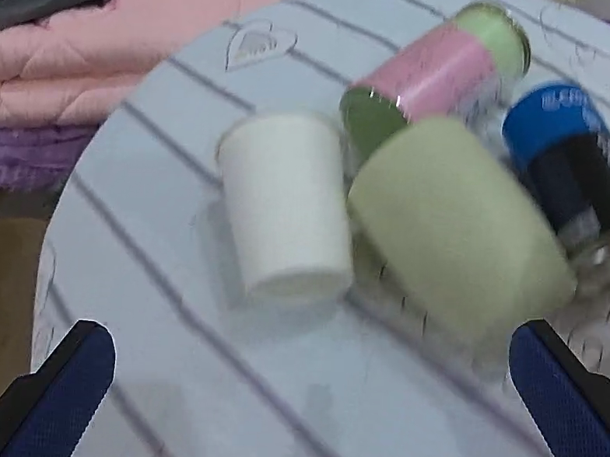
Operator: If the image were cropped to keep only x >= width / 2, would the pale green ceramic mug be cut out?
Robot: no
Operator: Switching this landscape shot to portrait by rotating it 90 degrees to the left, is the white paper cup below or above the pale green ceramic mug?
Robot: below
